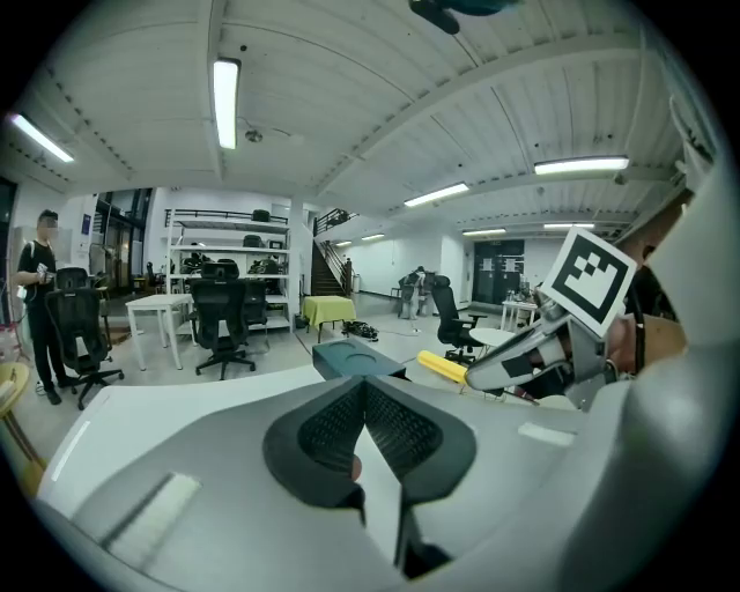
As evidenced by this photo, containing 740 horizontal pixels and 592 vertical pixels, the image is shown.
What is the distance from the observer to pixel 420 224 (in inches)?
193.45

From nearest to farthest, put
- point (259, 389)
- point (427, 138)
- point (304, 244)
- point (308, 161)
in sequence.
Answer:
point (259, 389)
point (427, 138)
point (308, 161)
point (304, 244)

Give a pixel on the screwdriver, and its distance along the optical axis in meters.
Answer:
(439, 365), 0.208 meters

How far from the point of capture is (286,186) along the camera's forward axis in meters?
2.973

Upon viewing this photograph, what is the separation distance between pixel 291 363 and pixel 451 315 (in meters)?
2.028

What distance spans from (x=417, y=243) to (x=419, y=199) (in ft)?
7.900

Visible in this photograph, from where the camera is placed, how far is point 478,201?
318.3 centimetres

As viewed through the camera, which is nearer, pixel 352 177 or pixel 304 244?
pixel 352 177

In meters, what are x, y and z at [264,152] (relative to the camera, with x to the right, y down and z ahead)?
(-1.495, -2.094, 1.957)

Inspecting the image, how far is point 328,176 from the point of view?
9.213 feet

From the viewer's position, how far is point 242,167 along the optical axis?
2.229 meters

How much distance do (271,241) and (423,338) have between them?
10.510ft

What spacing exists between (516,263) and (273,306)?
273.08 inches

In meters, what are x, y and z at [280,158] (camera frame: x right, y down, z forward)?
(-1.328, -2.107, 2.190)

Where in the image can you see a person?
[38, 304]

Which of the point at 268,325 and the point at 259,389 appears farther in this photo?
the point at 268,325

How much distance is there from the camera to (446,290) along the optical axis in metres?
2.136

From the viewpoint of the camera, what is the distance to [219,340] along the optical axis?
1311 mm

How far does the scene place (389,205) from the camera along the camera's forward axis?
407.1 centimetres
